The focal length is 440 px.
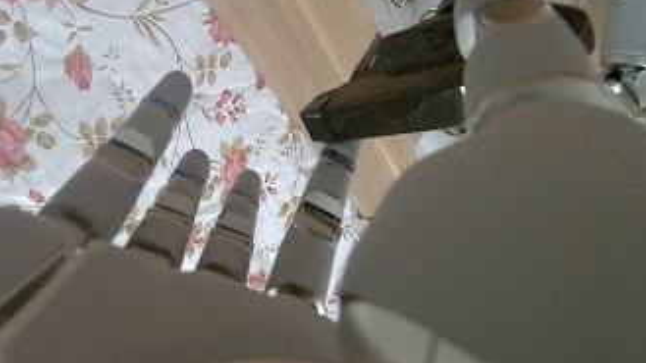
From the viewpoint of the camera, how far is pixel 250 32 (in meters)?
0.58

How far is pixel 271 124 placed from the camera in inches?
28.35

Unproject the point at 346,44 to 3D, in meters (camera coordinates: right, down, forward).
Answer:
(0.022, -0.142, 0.493)

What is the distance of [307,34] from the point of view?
20.30 inches

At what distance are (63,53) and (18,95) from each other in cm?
6.6

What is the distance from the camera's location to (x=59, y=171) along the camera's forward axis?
48.5cm

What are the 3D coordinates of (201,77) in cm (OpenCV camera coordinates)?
(-17.6, -13.8, 60.1)

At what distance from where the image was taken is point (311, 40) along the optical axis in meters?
0.52

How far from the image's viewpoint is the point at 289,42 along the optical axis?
54.8 centimetres

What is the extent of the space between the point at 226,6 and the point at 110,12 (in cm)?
14.5

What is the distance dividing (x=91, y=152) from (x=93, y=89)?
0.07 meters

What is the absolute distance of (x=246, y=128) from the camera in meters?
0.69

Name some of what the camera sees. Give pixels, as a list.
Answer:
- pump cap (397,97)

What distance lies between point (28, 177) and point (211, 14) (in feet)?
1.01

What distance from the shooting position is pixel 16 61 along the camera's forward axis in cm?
42.7
